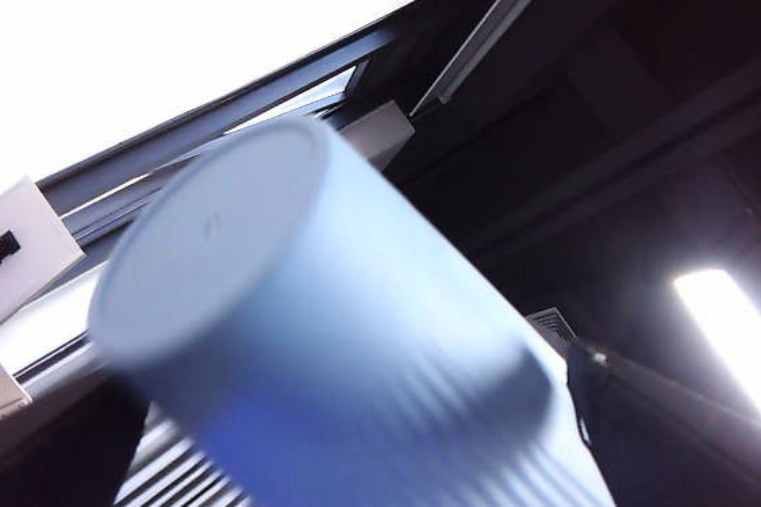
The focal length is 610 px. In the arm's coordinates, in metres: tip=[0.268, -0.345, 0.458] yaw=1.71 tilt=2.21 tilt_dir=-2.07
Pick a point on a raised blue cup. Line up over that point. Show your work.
Raised blue cup: at (323, 346)
Going straight down, the gripper lands at: (234, 466)
Error right in the picture ≈ 0.005 m
Error up in the picture ≈ -0.028 m (measured in the arm's xy plane; from this camera angle, the point appears above the landing spot)
Picture right, in the arm's axes = (cos(yaw), sin(yaw)) = (cos(1.71), sin(1.71)) = (-0.139, 0.990)
Picture up, in the arm's axes = (-sin(yaw), cos(yaw)) = (-0.990, -0.139)
Move = error right × picture right + error up × picture up = 0.005 × (-0.139, 0.990) + (-0.028) × (-0.990, -0.139) = (0.027, 0.009) m
Goal = tip + move = (0.268, -0.345) + (0.027, 0.009) = (0.295, -0.336) m
Length of the move = √(0.027² + 0.009²) = 0.028 m
Lined up before the move (within 0.02 m)? 0.028 ≥ 0.02, so no
